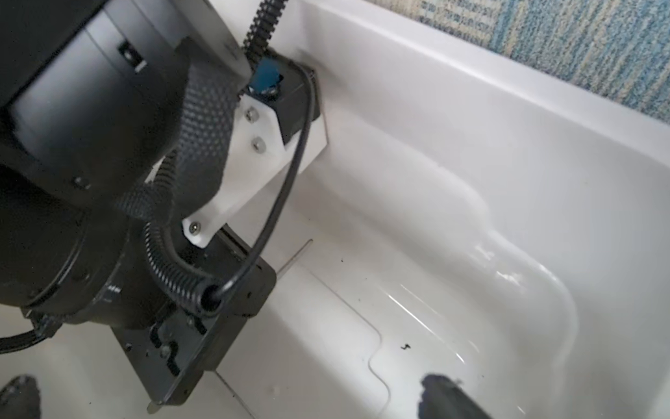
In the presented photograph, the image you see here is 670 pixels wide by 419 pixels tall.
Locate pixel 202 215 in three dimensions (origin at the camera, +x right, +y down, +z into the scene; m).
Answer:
(-0.058, 0.002, 0.184)

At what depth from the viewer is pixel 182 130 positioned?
10.2 centimetres

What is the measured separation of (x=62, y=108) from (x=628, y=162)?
161 mm

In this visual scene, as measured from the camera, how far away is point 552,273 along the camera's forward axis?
0.206 metres

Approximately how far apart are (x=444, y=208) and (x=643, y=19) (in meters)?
0.213

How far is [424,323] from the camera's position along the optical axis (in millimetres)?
293

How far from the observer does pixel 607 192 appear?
6.50 inches

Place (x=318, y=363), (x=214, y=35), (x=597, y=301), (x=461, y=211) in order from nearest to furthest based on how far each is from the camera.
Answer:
1. (x=214, y=35)
2. (x=597, y=301)
3. (x=461, y=211)
4. (x=318, y=363)

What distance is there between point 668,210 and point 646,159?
15mm

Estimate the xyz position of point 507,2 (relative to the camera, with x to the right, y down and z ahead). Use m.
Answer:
(0.130, -0.154, 0.371)

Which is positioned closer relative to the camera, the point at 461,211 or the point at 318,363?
the point at 461,211

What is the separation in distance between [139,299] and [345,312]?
6.07 inches

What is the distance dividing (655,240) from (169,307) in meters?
0.168

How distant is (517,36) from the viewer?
386mm

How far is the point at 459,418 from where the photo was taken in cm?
9.3

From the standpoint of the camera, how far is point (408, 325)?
0.962 ft

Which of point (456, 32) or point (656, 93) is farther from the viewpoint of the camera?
point (456, 32)

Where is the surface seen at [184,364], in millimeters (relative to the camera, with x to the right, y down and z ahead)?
(-62, 59, 177)

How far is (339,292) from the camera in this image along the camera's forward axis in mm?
302

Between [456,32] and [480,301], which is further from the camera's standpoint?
[456,32]

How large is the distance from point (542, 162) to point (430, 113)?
1.65 inches

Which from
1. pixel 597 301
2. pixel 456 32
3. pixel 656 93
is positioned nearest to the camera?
pixel 597 301

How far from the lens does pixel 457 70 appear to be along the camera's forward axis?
167 mm
